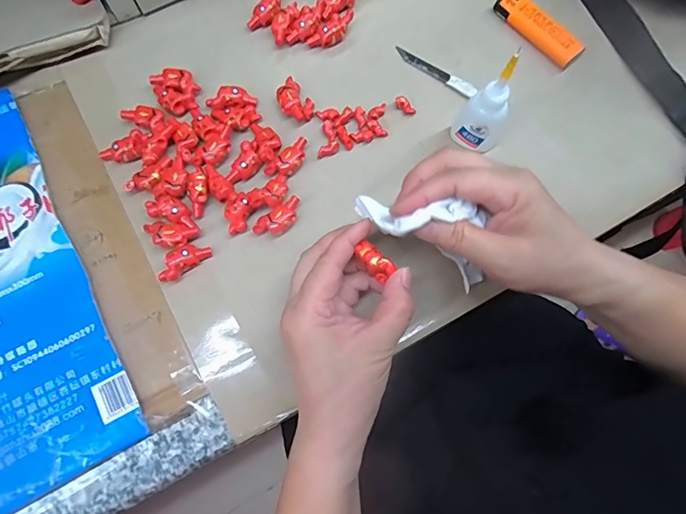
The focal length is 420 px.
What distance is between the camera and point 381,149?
0.333 metres

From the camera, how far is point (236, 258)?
307mm

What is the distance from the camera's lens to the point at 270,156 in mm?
314

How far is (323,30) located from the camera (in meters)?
0.347

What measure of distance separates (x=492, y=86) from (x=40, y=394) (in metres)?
0.357

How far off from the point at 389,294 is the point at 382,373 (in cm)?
4.6

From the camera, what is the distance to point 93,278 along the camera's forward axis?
29.9cm

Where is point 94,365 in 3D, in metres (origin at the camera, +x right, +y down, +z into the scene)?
(-0.166, 0.072, 0.283)

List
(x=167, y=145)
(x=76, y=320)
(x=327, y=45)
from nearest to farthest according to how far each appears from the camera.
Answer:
(x=76, y=320)
(x=167, y=145)
(x=327, y=45)

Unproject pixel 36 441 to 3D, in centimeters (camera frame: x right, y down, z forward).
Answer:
(-19.3, 11.6, 26.8)

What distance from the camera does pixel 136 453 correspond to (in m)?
0.279

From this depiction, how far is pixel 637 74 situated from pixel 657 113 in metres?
0.038

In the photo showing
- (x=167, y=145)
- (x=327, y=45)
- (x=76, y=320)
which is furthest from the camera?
(x=327, y=45)

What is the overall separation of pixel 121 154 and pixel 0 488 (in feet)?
0.753

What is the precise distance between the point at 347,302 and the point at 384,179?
0.346 ft

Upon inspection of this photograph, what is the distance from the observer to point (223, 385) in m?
0.286

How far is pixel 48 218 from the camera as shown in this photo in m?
0.308

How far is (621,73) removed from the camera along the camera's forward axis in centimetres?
35.7

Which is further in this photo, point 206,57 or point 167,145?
point 206,57

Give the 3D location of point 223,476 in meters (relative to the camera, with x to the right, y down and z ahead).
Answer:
(-0.318, 0.587, 1.135)

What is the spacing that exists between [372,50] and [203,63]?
0.466 ft

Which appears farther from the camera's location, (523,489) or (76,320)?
(76,320)
